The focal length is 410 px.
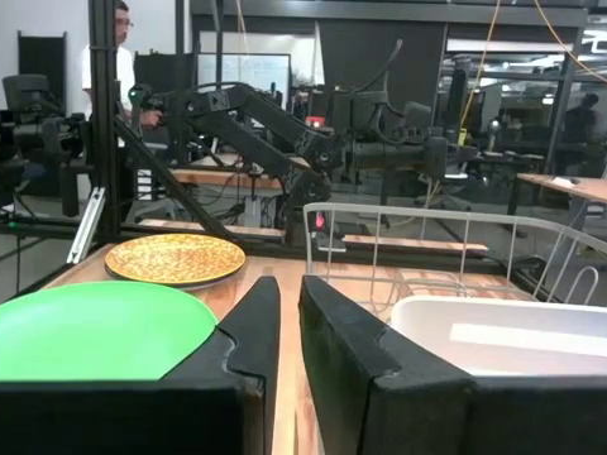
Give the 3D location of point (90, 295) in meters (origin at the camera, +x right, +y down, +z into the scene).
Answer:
(-0.255, 0.081, 0.471)

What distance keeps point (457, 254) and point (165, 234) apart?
0.535 metres

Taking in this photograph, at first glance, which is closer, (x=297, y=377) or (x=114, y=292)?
(x=297, y=377)

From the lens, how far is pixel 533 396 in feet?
0.125

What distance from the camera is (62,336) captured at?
420 mm

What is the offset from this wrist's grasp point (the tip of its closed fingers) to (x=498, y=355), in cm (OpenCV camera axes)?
(11.7, 5.9, 15.1)

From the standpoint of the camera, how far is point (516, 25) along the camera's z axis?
14.030 feet

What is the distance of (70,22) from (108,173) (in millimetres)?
4052

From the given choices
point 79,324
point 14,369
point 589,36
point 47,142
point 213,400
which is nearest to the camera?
point 213,400

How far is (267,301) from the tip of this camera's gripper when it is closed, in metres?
0.023

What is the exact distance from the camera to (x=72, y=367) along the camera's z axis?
1.270 ft

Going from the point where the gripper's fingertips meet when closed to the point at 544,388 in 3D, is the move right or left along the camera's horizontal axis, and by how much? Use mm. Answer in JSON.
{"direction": "right", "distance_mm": 21}

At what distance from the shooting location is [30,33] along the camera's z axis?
3758 mm

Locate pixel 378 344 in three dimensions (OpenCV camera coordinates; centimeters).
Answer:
(1.2, 1.9, 7.0)

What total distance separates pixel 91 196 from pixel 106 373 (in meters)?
0.434

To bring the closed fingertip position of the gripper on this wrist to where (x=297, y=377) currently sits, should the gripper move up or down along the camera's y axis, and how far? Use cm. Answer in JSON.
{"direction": "down", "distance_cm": 13.3}

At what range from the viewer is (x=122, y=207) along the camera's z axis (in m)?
0.760

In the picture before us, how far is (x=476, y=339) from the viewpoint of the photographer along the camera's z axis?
25.6 centimetres

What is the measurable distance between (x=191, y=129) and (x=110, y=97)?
5.73 inches

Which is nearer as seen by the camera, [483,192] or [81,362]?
[81,362]

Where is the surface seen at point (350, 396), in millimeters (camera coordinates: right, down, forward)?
(7, 27, 67)

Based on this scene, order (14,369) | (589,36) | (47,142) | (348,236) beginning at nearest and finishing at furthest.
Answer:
1. (14,369)
2. (47,142)
3. (348,236)
4. (589,36)

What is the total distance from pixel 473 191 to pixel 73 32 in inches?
167.37

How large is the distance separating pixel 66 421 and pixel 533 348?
0.281 metres

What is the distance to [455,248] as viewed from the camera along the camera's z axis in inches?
31.51

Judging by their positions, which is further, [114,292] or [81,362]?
[114,292]

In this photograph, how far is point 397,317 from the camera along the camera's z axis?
24.2 cm
